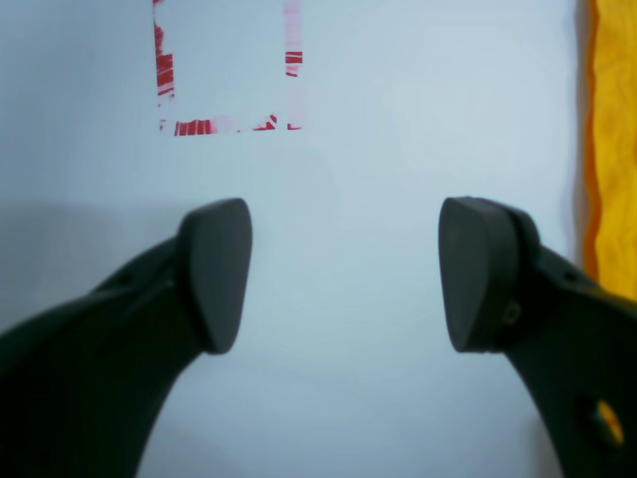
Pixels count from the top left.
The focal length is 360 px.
> Tell me the distance from the viewpoint to the worn red tape rectangle at <192, 126>. [m] Digits only.
0.217
> Work out how far pixel <76, 202> is from the camera's viewpoint. [m] Digits only.
0.231
> Is it the case that pixel <221, 115> lies farther from the camera than pixel <578, 382>? True or false?
True
> Any idea how far pixel <221, 115> is from pixel <162, 297>? [m] Digits only.
0.162
> For this image, determine the depth of pixel <77, 187>. [m] Digits only.
0.231
> What's the range from the camera to pixel <162, 297>? [m] Digits only.
0.075
> distance from camera to pixel <136, 81>? [m] Digits only.
0.227
> How far back from the lens is pixel <206, 310>? [m] Digits only.
0.085
